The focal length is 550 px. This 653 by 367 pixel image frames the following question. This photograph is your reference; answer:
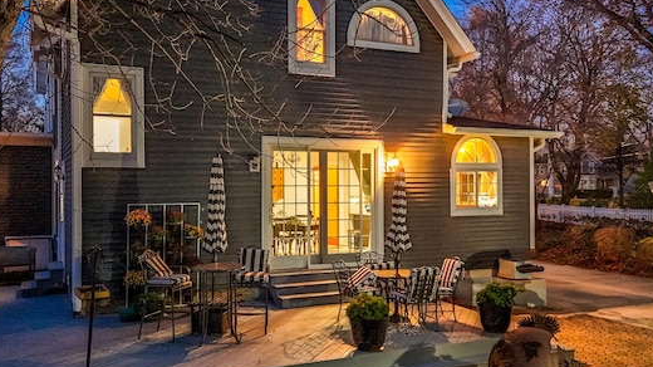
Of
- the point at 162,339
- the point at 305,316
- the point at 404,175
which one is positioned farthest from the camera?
the point at 404,175

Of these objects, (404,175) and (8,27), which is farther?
(404,175)

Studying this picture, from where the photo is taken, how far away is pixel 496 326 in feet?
25.6

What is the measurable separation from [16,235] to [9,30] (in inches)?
420

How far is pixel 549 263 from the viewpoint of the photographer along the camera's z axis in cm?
1738

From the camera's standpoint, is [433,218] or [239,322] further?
[433,218]

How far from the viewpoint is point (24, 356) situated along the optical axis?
642 cm

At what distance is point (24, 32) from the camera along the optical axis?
7.13 m

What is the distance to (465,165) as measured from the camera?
1165 cm

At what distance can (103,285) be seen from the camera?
8.61 metres

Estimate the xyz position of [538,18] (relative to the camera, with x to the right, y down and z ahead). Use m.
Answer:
(8.57, -6.70, 22.56)

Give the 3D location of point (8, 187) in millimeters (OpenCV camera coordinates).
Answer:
(-7928, 109, 13274)

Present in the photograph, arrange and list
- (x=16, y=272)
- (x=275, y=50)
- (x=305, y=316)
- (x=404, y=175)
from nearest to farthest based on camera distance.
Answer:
(x=275, y=50) → (x=305, y=316) → (x=404, y=175) → (x=16, y=272)

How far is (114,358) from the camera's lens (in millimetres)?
6348

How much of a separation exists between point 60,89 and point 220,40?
332 cm

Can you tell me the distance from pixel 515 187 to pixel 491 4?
1350 cm

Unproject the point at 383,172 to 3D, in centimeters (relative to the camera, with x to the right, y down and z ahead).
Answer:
(112, -21, 1080)

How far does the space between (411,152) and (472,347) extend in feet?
15.6

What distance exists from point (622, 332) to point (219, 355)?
6.32m

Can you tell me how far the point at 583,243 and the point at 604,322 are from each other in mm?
8505

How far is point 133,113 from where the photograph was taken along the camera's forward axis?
350 inches

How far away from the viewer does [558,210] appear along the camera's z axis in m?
21.0

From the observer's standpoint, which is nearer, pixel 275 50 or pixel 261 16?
pixel 275 50
